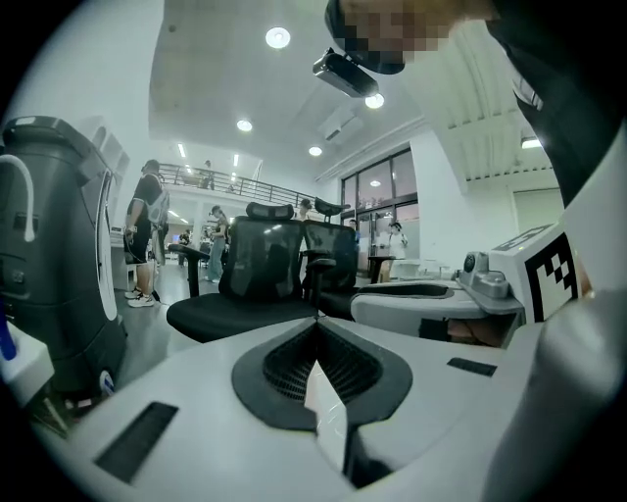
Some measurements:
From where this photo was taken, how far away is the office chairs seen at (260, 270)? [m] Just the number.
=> 0.89
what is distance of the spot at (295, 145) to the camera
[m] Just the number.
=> 5.53
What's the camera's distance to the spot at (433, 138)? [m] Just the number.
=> 2.90
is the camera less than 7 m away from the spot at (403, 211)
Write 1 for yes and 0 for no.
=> 1
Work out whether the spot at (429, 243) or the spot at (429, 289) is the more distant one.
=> spot at (429, 243)
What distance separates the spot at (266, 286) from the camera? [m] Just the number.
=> 0.87
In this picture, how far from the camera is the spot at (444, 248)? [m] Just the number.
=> 2.91
